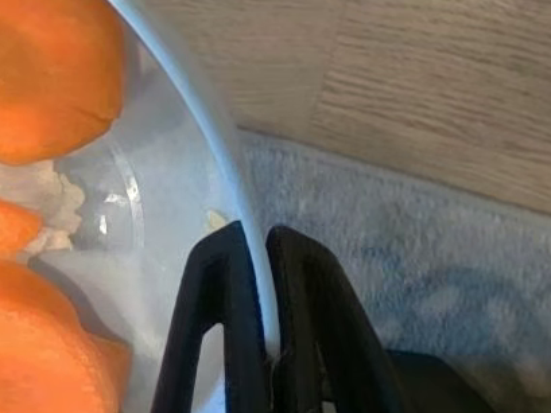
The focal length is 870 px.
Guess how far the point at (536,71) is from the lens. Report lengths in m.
It's 0.712 m away.
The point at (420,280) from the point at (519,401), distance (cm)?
About 14.6 cm.
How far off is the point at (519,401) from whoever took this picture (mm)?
Somewhere near 787 mm.
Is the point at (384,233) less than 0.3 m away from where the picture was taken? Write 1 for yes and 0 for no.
0
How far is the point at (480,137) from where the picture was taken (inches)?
Looks like 28.7 in.
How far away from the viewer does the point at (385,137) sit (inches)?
The camera is 29.0 in from the point at (385,137).
